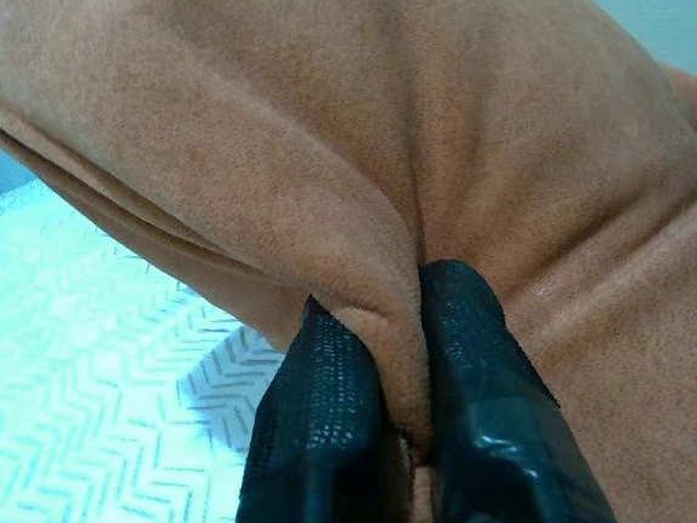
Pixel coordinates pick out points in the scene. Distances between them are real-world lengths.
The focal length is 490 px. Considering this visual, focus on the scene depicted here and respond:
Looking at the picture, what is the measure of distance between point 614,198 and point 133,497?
16.48 inches

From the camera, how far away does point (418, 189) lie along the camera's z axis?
9.8 cm

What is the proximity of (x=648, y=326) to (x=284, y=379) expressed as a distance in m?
0.07

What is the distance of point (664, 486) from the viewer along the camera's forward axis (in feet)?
0.27

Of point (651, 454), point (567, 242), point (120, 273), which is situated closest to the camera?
point (651, 454)

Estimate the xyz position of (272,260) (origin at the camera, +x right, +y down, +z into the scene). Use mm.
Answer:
(-11, 0, 68)

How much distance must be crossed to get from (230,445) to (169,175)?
15.05 inches

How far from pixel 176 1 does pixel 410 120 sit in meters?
0.05

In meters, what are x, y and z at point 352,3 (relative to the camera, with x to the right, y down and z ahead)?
(0.001, -0.050, 0.094)

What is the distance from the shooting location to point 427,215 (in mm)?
98

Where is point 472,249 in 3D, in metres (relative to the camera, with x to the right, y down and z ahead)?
(0.026, -0.002, 0.101)

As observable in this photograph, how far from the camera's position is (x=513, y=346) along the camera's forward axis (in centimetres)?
6.5

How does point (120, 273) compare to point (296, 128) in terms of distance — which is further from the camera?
point (120, 273)

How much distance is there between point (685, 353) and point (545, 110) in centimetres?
5.7

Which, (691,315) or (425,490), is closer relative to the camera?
(425,490)

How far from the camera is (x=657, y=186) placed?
115 mm

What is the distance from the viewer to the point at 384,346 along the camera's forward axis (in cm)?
6.3

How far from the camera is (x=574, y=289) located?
100mm

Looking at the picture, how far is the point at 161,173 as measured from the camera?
0.07m

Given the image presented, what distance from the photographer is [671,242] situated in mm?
108

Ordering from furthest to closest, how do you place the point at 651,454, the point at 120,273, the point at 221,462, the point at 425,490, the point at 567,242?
the point at 120,273 → the point at 221,462 → the point at 567,242 → the point at 651,454 → the point at 425,490

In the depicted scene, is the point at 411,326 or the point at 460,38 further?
the point at 460,38

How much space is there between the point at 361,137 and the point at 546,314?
0.05 m
